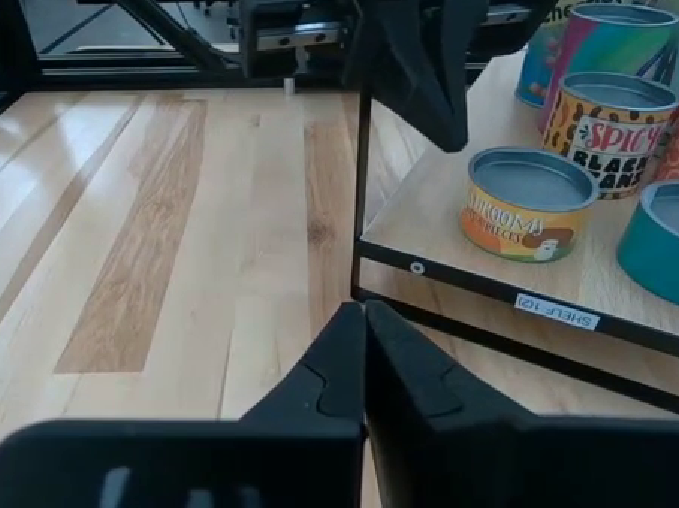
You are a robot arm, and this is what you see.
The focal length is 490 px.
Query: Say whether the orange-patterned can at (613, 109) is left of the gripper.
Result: No
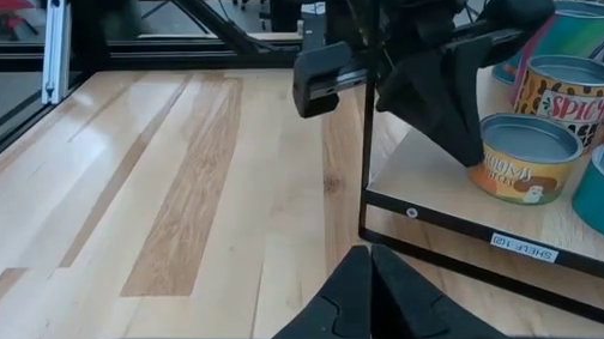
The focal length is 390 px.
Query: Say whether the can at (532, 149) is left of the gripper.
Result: No
